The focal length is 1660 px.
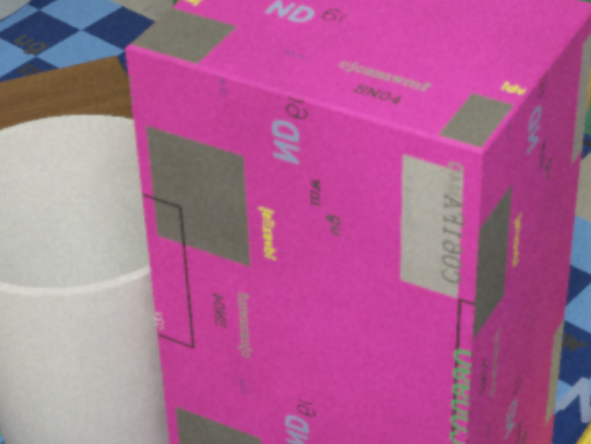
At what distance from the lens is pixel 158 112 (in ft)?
1.27

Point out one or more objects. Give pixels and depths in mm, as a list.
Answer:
- box (360, 273): 385 mm
- cup (58, 342): 451 mm

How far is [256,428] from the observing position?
43.8cm

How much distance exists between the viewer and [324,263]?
389 millimetres

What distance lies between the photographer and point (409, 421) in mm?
406

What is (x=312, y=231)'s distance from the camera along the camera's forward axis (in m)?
0.39

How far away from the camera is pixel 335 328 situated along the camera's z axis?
1.312 ft
